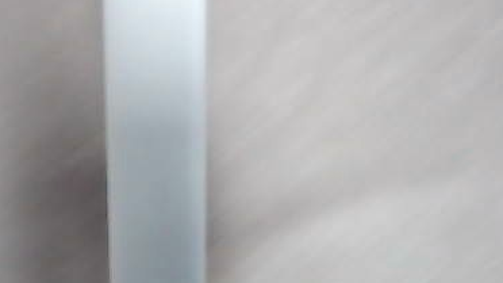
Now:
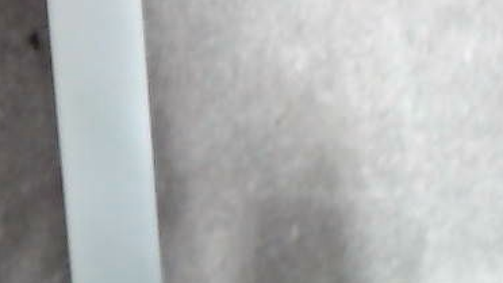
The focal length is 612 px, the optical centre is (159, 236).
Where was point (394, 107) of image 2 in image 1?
[349, 114]
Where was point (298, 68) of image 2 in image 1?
[291, 102]
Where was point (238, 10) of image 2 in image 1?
[256, 79]
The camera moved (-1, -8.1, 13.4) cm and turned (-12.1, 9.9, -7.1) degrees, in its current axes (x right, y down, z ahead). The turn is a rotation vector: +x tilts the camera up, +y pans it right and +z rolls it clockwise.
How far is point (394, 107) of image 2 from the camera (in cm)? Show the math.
Same point in image 1: (349, 114)
Lens distortion: small
Without the rotation = (349, 114) rotated by (12.1, -9.9, 7.1) degrees = (268, -1)
Shift in x = 268 - 394 = -126 px
Pixels from centre = 268 - 159 = 109 px
Depth = (focal length * move right - pixels from centre * move ahead) / shift = (612 * (-1) - 109 * 13.4) / (-126) = (-612 - 1460.6) / (-126) = -2072.6 / (-126) = 16.4 cm
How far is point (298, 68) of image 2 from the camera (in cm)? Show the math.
Same point in image 1: (291, 102)
Lens distortion: small
Without the rotation = (291, 102) rotated by (12.1, -9.9, 7.1) degrees = (213, -25)
Shift in y = -25 - 68 = -93 px
Pixels from centre = -25 - 236 = -261 px
Depth = (focal length * move down - pixels from centre * move ahead) / shift = (612 * (-8.1) - (-261) * 13.4) / (-93) = (-4957.2 - (-3497.4)) / (-93) = -1459.8 / (-93) = 15.7 cm
